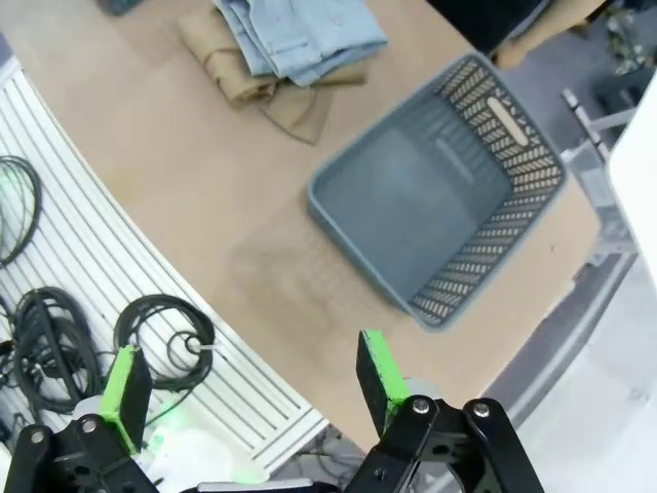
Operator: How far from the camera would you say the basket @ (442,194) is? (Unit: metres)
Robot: 0.538 m
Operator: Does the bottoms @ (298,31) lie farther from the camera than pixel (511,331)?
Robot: nope
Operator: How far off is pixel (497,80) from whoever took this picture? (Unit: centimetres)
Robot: 42.6 cm
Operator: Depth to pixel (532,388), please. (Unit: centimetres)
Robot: 154.7 cm
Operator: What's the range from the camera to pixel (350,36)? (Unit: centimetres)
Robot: 43.5 cm
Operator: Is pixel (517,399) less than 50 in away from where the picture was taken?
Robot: nope
